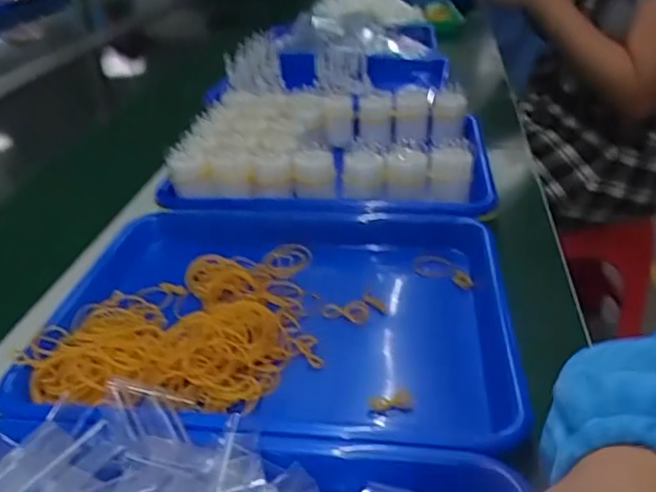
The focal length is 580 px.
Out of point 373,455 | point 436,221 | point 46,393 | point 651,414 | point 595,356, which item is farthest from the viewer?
point 436,221

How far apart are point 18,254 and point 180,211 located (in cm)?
167.5

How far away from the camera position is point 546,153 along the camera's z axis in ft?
3.345

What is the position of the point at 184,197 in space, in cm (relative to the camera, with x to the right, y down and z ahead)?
(-13.7, -4.6, 55.1)

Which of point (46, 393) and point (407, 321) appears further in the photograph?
point (407, 321)

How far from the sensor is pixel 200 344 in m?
0.393

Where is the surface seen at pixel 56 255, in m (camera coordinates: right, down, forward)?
(-0.902, 0.033, 1.927)

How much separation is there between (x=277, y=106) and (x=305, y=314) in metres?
0.283

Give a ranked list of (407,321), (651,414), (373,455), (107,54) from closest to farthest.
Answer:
(651,414) → (373,455) → (407,321) → (107,54)

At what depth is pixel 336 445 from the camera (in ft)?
1.051

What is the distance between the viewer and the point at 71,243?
1868 mm

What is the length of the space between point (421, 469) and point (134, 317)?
0.806ft

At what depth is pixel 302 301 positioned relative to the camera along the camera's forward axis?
1.505ft

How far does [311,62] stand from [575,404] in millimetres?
682

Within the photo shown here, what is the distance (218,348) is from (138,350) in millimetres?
58

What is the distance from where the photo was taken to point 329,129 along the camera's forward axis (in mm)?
653

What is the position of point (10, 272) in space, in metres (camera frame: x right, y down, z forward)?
(-1.122, 0.094, 2.049)

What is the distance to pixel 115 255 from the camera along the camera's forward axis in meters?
0.555

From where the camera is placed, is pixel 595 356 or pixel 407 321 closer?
pixel 595 356

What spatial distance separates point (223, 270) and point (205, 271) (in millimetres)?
17

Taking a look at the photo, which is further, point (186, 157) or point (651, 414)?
point (186, 157)

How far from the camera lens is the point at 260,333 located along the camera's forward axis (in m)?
0.416

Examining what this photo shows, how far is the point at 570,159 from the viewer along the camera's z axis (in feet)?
3.274
